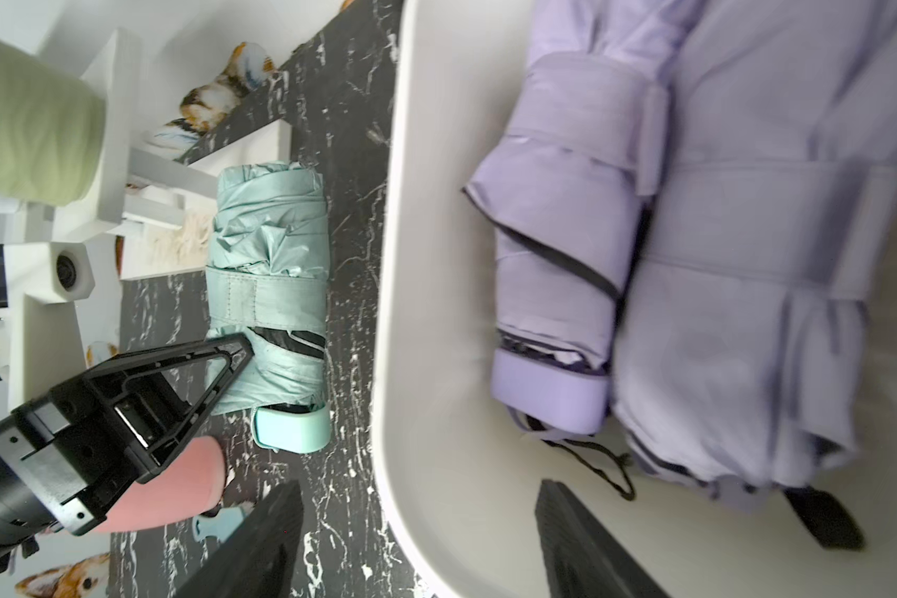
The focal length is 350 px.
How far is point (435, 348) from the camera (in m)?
0.157
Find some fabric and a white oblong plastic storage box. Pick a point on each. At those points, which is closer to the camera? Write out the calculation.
Fabric: at (268, 256), depth ≈ 21.4 cm
White oblong plastic storage box: at (461, 473), depth ≈ 15.3 cm
Depths: 15.3 < 21.4
Answer: white oblong plastic storage box
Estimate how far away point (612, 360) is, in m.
0.140
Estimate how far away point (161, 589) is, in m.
0.502
